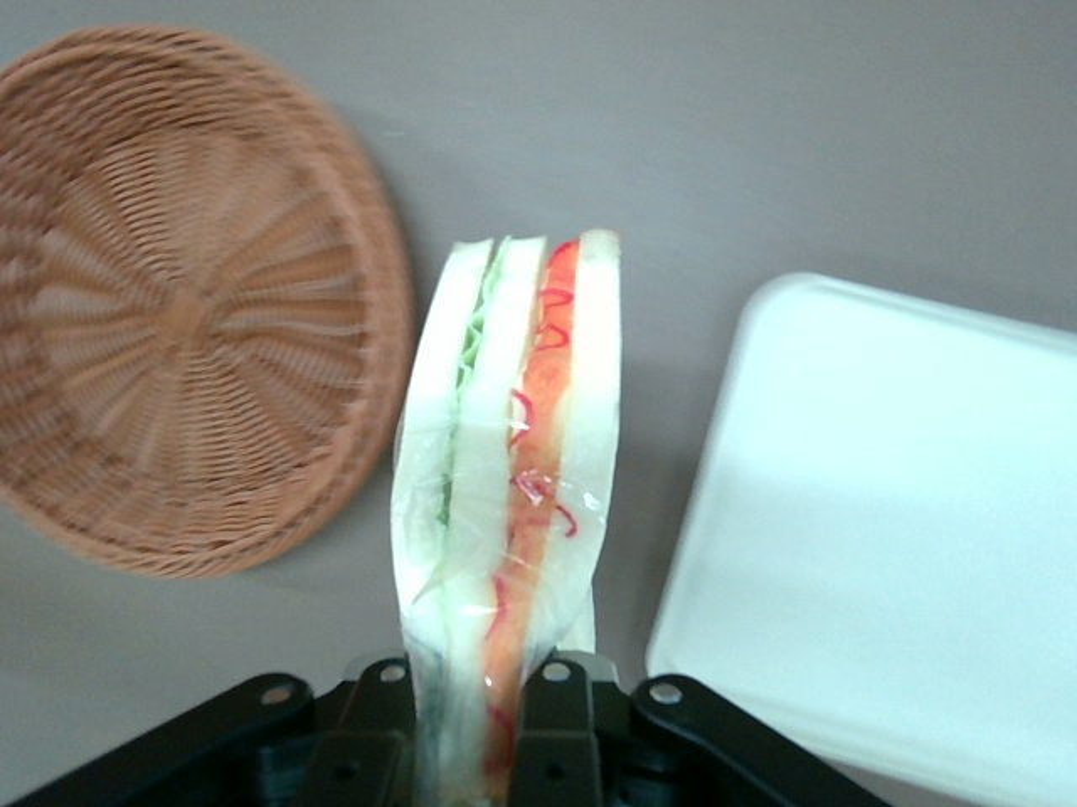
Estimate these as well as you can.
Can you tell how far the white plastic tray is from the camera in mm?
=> 374 mm
